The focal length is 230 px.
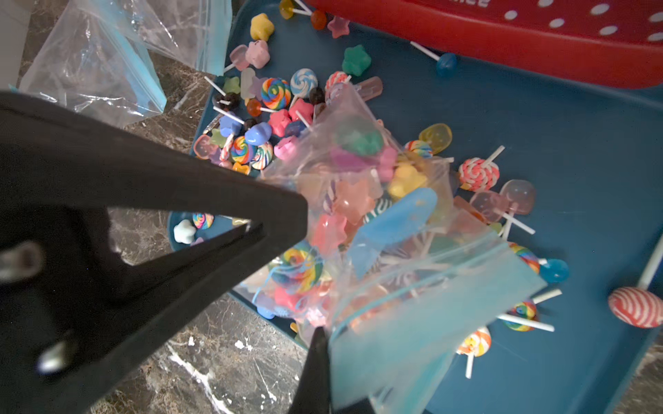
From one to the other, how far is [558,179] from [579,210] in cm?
2.3

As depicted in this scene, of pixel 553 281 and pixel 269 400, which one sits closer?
pixel 553 281

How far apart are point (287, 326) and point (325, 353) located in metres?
0.152

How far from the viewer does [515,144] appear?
0.552 feet

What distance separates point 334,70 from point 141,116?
0.247 metres

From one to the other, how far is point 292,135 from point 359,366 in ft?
0.570

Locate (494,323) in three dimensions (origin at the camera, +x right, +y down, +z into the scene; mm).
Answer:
(121, 81, 170)

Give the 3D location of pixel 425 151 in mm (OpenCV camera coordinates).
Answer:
(70, -36, 170)

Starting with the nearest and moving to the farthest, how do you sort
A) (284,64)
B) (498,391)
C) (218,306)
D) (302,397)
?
(302,397) < (498,391) < (284,64) < (218,306)

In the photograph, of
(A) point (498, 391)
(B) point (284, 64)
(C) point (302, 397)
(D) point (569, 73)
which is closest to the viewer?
(C) point (302, 397)

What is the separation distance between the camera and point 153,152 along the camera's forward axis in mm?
52

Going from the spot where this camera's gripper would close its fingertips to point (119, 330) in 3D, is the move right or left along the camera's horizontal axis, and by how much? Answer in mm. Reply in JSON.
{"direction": "left", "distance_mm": 54}

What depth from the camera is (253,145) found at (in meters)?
0.215

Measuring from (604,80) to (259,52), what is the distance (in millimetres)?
256

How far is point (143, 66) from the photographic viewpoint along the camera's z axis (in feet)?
0.815

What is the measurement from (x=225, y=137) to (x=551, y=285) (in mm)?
292

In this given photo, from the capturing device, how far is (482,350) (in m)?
0.165

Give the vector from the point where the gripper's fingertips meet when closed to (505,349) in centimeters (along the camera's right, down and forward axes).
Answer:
(12.7, 4.7, 7.3)

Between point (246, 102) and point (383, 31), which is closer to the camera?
point (383, 31)

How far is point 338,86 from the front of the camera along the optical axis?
0.646 feet

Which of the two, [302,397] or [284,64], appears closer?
[302,397]

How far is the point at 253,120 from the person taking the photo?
222 millimetres

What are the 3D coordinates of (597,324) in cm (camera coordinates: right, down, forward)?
(17.8, 7.4, 15.4)

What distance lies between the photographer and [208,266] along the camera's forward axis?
70 mm

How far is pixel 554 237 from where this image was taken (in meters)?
0.161

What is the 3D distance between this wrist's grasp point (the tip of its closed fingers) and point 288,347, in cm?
15.6

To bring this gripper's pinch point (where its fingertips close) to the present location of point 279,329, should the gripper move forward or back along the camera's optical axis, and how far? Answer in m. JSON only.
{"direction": "forward", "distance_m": 0.116}
